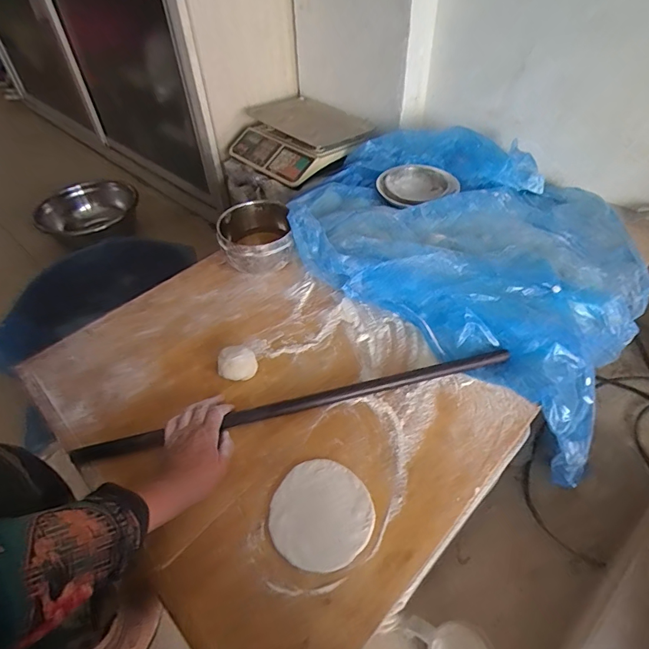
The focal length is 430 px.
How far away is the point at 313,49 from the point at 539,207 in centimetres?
77.9

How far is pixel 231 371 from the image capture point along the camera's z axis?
68.4 cm

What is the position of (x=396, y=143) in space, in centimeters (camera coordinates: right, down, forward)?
(18.1, -45.4, 106.8)

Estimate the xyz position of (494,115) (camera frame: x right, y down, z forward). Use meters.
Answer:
(0.425, -0.524, 1.065)

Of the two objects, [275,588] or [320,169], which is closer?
[275,588]

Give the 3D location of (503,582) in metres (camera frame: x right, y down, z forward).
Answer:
(0.317, 0.457, 0.756)

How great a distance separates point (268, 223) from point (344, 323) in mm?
304

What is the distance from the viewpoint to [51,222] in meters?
1.58

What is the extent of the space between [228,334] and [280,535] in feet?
1.20

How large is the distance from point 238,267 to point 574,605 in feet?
2.84

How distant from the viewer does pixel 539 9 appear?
2.943 ft

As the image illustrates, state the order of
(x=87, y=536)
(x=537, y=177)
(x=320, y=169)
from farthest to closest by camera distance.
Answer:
(x=320, y=169), (x=537, y=177), (x=87, y=536)

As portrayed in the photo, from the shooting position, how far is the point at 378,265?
30.26 inches

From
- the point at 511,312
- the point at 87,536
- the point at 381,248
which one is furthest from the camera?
the point at 381,248

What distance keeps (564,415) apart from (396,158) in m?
0.73

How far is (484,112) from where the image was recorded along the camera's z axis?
108.0 cm

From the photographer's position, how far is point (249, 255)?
2.638 ft

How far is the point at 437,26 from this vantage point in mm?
1043

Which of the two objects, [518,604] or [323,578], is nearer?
[323,578]

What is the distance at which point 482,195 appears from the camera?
97.1cm

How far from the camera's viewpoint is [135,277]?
1.16m
